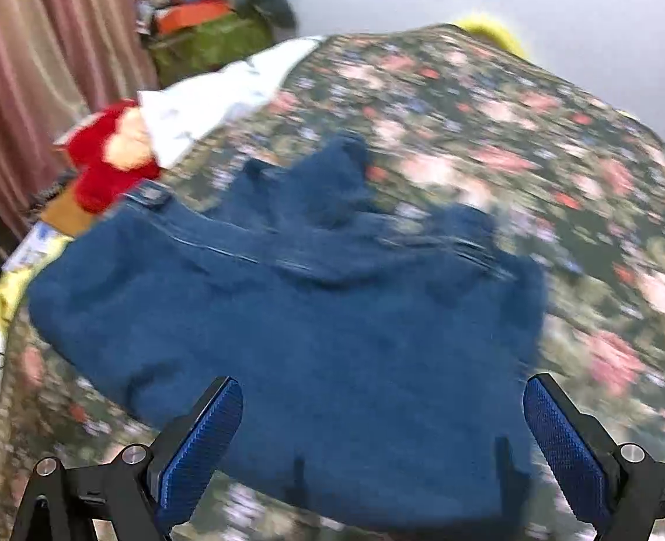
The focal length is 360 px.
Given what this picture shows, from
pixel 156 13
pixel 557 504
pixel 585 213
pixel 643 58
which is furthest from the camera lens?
pixel 156 13

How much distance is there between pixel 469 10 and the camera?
1016mm

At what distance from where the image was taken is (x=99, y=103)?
137.4 cm

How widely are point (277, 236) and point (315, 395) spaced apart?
16.5 centimetres

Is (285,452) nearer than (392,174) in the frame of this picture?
Yes

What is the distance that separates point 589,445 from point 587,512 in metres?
0.02

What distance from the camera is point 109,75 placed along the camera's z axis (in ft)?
4.33

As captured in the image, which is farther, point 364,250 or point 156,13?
point 156,13

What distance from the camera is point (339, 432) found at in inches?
8.31

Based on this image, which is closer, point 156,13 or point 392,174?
point 392,174

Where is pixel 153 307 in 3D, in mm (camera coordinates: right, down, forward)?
(-181, 35, 328)

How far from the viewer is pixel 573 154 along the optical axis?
1.096 ft

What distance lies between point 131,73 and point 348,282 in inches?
70.44

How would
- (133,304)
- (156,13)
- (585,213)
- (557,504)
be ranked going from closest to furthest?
(557,504), (585,213), (133,304), (156,13)

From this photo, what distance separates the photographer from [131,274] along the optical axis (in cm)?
34.9

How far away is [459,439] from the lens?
186mm

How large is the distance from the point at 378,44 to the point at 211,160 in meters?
0.41

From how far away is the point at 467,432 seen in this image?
0.615ft

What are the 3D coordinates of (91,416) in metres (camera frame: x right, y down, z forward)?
(-0.257, 0.147, 0.289)

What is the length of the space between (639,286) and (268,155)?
489 mm

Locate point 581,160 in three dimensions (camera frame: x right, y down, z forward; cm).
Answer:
(28.6, -13.3, 33.1)

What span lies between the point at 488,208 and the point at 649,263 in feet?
0.66

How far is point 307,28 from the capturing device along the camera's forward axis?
142.1 cm
